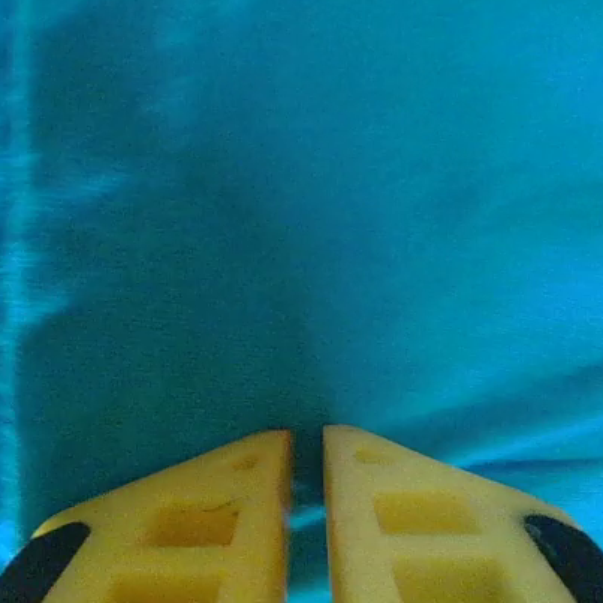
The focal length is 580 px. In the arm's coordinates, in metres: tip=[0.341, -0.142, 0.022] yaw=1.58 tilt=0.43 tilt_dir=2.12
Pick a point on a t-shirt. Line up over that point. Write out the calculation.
T-shirt: at (410, 154)
Where the gripper would land: (306, 457)
Gap right in the picture ≈ 0.016 m
Gap up in the picture ≈ 0.048 m
Picture right, in the arm's axes = (cos(yaw), sin(yaw)) = (cos(1.58), sin(1.58)) = (-0.009, 1.000)
Picture up, in the arm's axes = (-sin(yaw), cos(yaw)) = (-1.000, -0.009)
Move = gap right × picture right + gap up × picture up = 0.016 × (-0.009, 1.000) + 0.048 × (-1.000, -0.009) = (-0.048, 0.016) m
Target = tip + move = (0.341, -0.142) + (-0.048, 0.016) = (0.293, -0.126) m
Length of the move = √((-0.048)² + 0.016²) = 0.051 m
Lined up before moving (within 0.02 m)? 0.051 ≥ 0.02, so no
